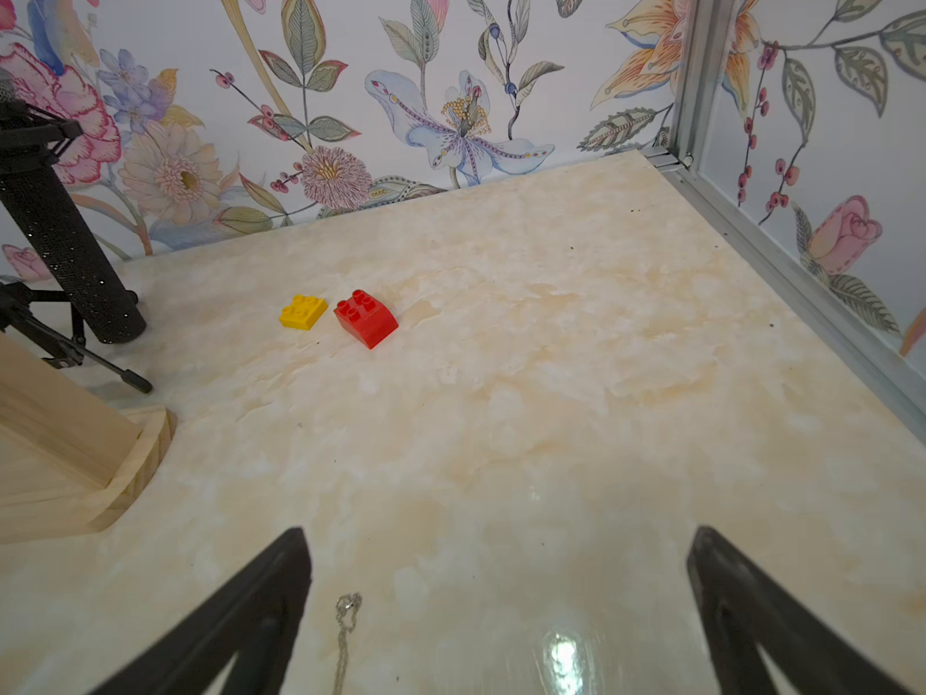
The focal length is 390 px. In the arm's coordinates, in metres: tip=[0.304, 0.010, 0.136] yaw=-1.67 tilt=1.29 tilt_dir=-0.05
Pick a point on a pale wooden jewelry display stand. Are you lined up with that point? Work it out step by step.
Pale wooden jewelry display stand: pixel (57, 459)
Spot straight below the gripper: (541, 666)
Gap right in the picture ≈ -0.295 m
Gap up in the picture ≈ 0.089 m
Picture right, in the arm's axes = (cos(yaw), sin(yaw)) = (cos(-1.67), sin(-1.67)) = (-0.099, -0.995)
Picture up, in the arm's axes = (-sin(yaw), cos(yaw)) = (0.995, -0.099)
Move = gap right × picture right + gap up × picture up = -0.295 × (-0.099, -0.995) + 0.089 × (0.995, -0.099) = (0.118, 0.285) m
New position = tip + move = (0.304, 0.010) + (0.118, 0.285) = (0.422, 0.295) m
Length of the move = √(0.118² + 0.285²) = 0.308 m
Lined up (within 0.02 m)? 0.308 ≥ 0.02, so no
